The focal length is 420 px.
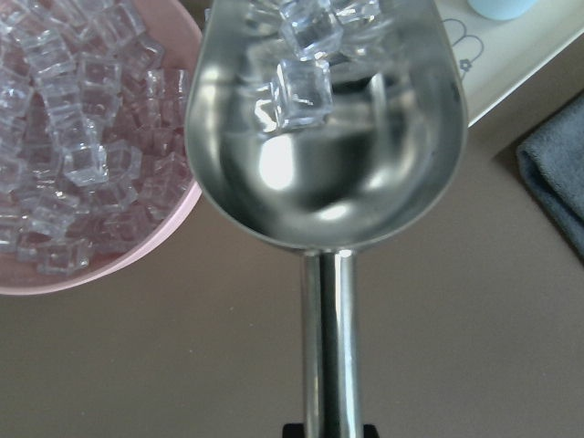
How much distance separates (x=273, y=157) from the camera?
0.467 feet

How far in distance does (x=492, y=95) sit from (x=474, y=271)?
0.137 metres

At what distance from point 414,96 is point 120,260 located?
0.165 metres

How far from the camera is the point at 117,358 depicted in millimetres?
304

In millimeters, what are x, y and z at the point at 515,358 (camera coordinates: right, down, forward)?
(156, 99, 296)

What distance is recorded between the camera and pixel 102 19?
273 millimetres

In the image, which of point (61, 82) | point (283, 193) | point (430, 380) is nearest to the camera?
point (283, 193)

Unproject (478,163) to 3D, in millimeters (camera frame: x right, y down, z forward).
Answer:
(141, -41, 320)

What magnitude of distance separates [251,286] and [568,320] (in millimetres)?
228

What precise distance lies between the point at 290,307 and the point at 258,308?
2.3 cm

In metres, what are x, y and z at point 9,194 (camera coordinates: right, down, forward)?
(-0.182, -0.015, 0.271)

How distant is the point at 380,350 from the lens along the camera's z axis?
0.983ft

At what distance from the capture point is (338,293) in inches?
4.28

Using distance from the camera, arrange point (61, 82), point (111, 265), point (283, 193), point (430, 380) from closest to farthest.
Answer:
point (283, 193)
point (111, 265)
point (61, 82)
point (430, 380)

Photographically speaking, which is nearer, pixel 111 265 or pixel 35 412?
pixel 111 265

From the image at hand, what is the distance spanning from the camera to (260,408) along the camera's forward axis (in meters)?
0.296

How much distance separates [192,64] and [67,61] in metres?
0.084

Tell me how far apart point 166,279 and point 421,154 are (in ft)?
0.757

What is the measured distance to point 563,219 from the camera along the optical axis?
0.309 meters

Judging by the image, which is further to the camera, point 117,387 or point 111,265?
point 117,387

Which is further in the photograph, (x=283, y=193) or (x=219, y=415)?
(x=219, y=415)

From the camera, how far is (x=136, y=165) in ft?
0.911

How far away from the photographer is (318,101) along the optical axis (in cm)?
14.2
